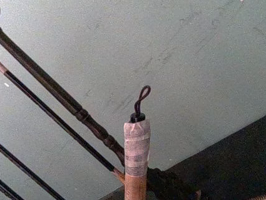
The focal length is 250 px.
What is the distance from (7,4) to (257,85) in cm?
42.8

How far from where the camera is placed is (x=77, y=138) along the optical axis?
0.262 meters

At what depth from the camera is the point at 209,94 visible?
0.398m

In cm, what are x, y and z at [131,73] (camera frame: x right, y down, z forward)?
(-0.4, -4.5, 42.1)

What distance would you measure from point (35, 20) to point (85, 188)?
0.421 metres

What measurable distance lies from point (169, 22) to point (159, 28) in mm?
17

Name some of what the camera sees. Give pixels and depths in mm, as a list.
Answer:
- handle (136, 151): 124 mm

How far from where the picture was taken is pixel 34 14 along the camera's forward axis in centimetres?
42.1

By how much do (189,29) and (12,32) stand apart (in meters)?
0.316

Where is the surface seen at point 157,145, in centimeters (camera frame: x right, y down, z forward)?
(4.9, 9.0, 47.9)

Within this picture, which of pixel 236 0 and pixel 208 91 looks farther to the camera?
pixel 208 91

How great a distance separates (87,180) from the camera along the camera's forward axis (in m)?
0.603

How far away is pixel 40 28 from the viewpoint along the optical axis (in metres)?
0.430

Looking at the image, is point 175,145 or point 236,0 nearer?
point 236,0

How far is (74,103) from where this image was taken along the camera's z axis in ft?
0.844

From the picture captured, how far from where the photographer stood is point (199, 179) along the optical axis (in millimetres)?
381

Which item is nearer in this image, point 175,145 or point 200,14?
point 200,14

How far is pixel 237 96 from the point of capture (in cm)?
38.6
